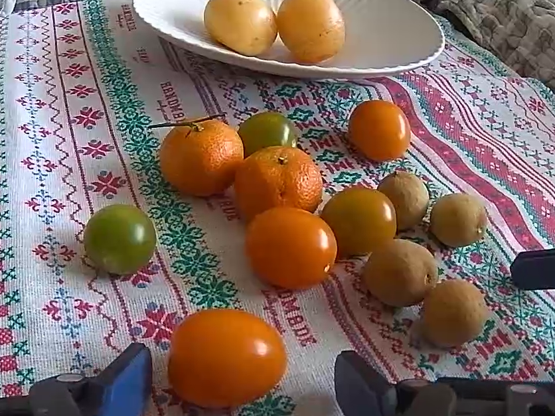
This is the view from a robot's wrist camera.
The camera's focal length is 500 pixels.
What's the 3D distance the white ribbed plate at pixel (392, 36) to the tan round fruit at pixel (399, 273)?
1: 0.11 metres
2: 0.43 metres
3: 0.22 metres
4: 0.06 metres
3
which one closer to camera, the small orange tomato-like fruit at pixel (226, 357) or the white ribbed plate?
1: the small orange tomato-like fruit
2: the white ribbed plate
1
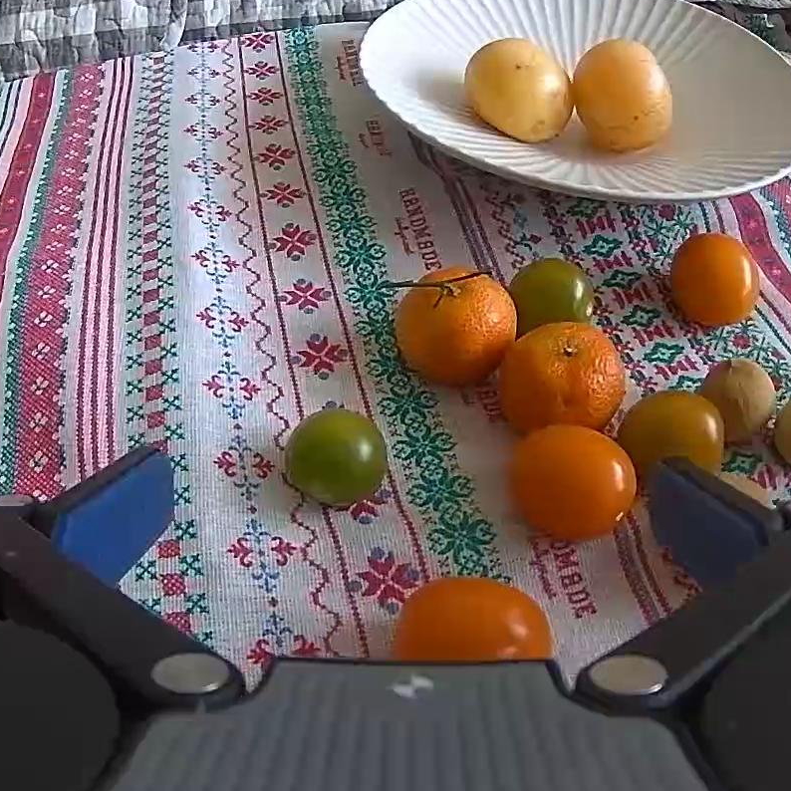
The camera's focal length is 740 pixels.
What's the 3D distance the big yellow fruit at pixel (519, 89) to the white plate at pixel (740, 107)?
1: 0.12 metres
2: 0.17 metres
1
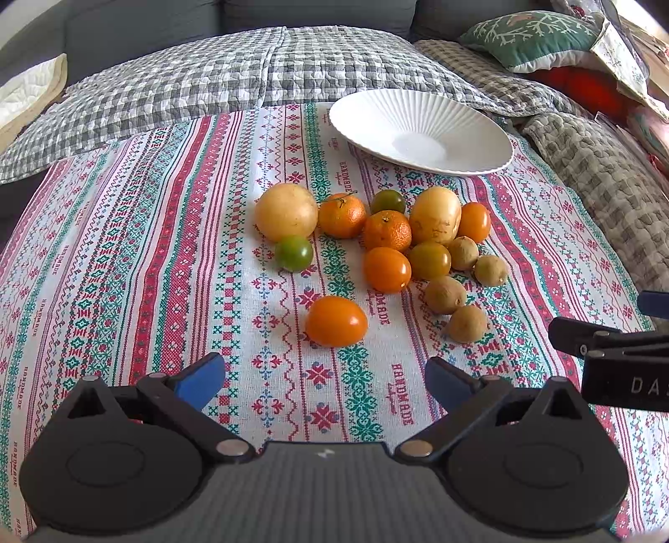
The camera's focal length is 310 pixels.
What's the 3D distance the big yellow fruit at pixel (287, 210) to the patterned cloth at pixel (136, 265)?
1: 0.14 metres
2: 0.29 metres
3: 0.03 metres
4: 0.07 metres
1
